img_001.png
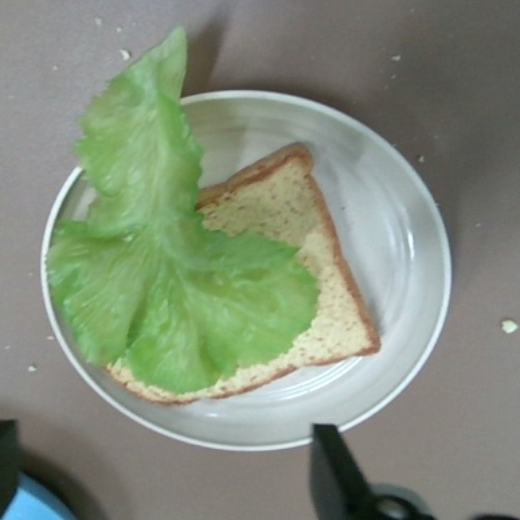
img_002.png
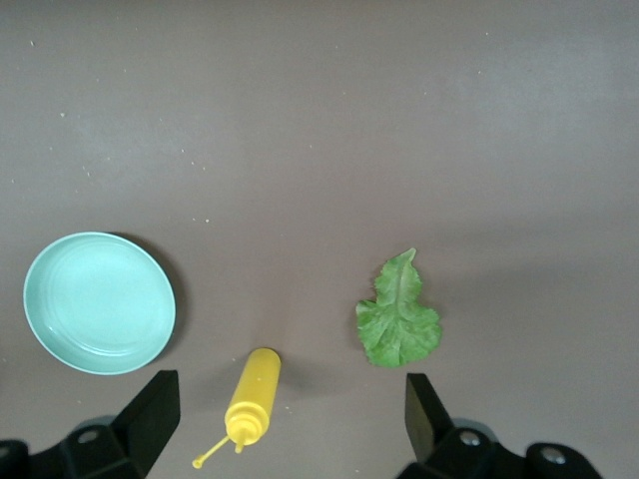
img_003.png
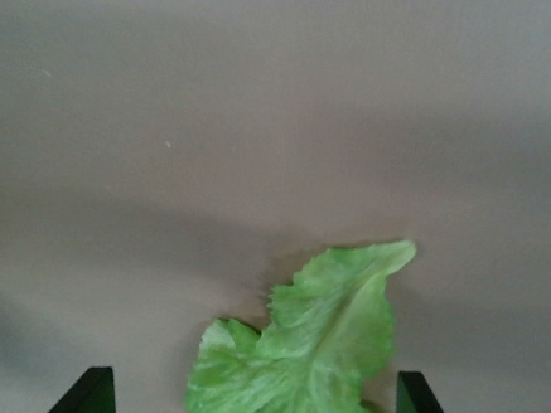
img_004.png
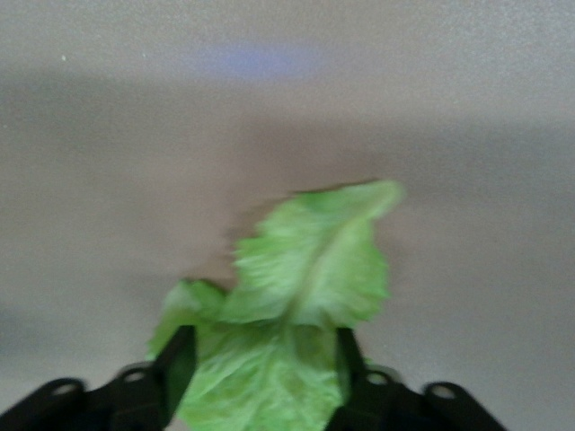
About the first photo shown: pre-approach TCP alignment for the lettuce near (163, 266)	6 millimetres to the left, 46 millimetres up
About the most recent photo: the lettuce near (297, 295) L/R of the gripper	right
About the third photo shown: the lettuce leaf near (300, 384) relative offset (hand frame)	16 millimetres to the right, 42 millimetres down, 80 millimetres forward
